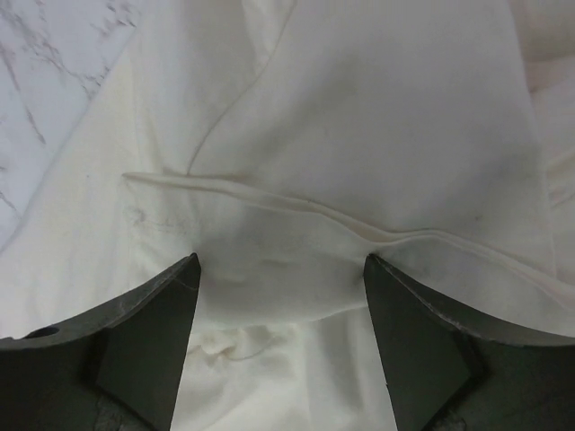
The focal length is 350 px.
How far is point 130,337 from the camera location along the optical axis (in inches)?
3.29

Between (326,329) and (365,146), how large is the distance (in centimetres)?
8.2

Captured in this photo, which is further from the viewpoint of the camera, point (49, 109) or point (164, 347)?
point (49, 109)

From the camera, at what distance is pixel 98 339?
7.1 cm

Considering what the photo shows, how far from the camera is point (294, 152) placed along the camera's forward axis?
0.150 metres

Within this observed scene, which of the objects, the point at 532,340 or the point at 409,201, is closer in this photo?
the point at 532,340

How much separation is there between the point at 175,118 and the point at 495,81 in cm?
13.6

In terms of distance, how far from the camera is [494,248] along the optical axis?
13.2 centimetres

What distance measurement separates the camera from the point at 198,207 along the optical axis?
16.7cm

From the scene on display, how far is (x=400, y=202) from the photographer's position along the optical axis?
13.8 centimetres

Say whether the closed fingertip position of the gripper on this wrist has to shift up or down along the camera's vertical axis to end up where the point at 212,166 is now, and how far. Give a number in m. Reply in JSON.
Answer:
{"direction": "up", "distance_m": 0.044}

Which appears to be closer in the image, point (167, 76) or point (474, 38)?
point (474, 38)

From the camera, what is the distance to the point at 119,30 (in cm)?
17.6

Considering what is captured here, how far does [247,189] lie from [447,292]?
93 millimetres

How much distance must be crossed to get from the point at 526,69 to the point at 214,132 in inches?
4.85

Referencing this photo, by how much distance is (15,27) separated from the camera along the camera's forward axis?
0.670ft

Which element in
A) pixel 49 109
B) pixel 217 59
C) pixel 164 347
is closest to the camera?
pixel 164 347

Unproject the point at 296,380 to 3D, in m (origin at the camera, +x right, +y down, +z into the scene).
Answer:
(0.005, 0.078, 0.167)

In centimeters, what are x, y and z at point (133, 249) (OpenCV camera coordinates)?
(-8.5, 1.8, 19.5)

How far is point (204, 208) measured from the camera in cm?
16.5

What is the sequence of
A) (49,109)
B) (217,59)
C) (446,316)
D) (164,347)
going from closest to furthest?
(446,316), (164,347), (217,59), (49,109)

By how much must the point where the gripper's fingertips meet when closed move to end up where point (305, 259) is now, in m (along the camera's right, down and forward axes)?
(0.010, -0.002, 0.003)

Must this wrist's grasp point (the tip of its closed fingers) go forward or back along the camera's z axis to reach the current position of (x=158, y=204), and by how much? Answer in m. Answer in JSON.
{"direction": "forward", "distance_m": 0.029}

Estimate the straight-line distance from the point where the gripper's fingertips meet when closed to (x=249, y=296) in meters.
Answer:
0.025

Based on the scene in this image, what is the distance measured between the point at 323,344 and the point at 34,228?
21.5cm

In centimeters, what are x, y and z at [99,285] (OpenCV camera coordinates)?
(-11.9, 4.4, 22.2)
